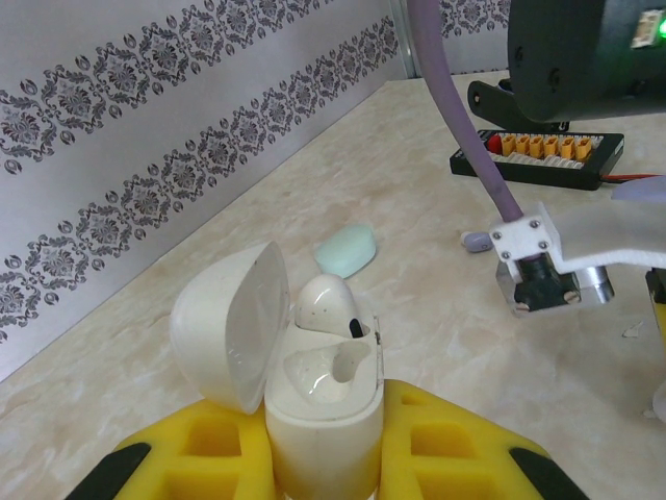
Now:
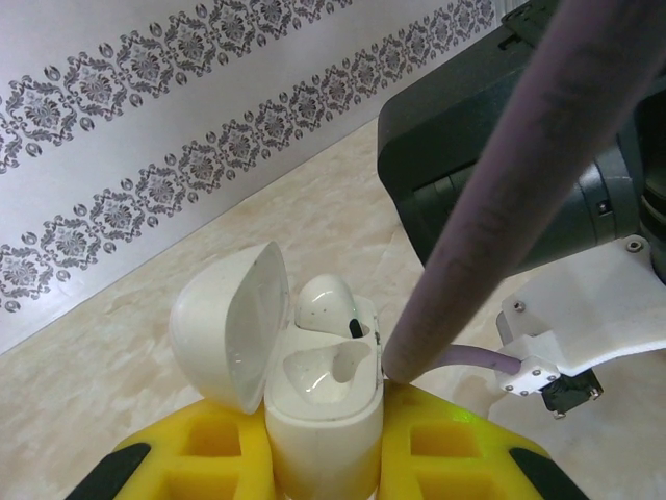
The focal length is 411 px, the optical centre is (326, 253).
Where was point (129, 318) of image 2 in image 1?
[25, 421]
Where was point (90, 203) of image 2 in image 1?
out of view
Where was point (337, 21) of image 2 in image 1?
[240, 62]
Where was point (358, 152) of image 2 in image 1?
[277, 195]
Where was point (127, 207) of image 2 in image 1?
[17, 288]
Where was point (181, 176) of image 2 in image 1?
[81, 244]
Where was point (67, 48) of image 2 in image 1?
out of view
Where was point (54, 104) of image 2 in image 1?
out of view
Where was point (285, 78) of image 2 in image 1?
[190, 125]
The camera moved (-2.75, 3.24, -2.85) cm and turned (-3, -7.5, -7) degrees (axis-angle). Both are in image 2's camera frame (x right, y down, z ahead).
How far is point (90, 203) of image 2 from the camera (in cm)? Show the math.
Match in image 1: out of view, so can't triangulate
Depth by eye ≈ 47.5 cm
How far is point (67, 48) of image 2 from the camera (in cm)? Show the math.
Match in image 1: out of view, so can't triangulate
Depth by eye ≈ 41.9 cm
